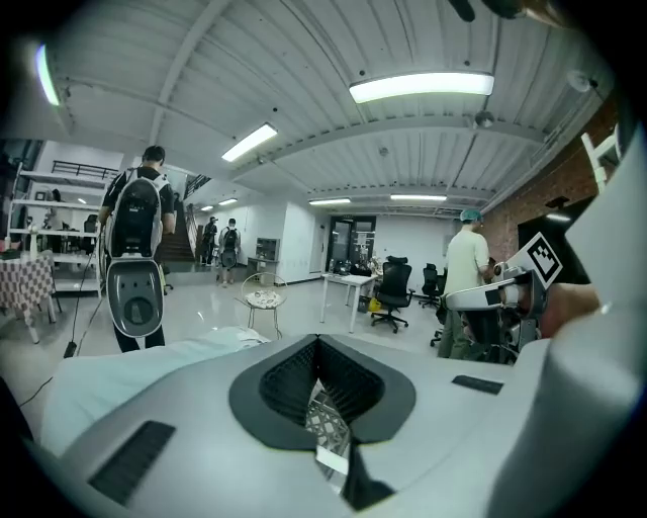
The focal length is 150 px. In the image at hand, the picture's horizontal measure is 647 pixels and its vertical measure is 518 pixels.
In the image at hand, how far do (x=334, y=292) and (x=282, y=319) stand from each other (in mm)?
2092

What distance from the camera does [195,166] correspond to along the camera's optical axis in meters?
2.538

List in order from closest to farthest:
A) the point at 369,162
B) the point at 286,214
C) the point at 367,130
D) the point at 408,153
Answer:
the point at 367,130 → the point at 408,153 → the point at 369,162 → the point at 286,214

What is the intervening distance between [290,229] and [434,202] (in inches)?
157.54

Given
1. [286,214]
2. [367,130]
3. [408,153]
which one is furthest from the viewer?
[286,214]

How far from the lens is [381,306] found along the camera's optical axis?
3031 millimetres

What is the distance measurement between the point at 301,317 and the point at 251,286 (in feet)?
6.203

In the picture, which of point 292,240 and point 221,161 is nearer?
point 221,161

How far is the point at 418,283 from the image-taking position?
14.156 feet

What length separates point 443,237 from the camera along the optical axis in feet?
13.051

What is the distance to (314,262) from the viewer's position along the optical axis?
5.497 meters

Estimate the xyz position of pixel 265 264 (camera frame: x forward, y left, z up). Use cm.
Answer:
(385.6, 142.3, -10.9)

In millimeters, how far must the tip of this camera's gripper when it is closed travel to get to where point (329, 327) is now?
2260

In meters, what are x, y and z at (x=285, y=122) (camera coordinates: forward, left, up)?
(1.715, 0.489, 1.970)

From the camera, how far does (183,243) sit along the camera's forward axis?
440.6cm

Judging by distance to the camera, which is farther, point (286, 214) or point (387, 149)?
point (286, 214)

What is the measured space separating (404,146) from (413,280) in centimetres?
388.1

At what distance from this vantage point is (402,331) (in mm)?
2125

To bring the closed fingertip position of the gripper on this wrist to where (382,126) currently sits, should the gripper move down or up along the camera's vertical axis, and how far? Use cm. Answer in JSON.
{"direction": "up", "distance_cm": 172.1}

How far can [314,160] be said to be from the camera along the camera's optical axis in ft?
8.765

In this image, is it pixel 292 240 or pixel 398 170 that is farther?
pixel 292 240

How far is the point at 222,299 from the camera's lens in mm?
2521

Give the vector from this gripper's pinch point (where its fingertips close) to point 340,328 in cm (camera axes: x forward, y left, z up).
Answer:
(205.7, -29.8, -96.9)

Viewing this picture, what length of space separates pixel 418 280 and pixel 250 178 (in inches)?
225.56

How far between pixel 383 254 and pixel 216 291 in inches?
190.80

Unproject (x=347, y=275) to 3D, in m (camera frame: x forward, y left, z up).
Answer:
(2.421, -0.442, -0.247)

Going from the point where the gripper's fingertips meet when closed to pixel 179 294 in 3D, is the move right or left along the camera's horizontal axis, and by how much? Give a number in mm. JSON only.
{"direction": "left", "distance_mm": 2639}
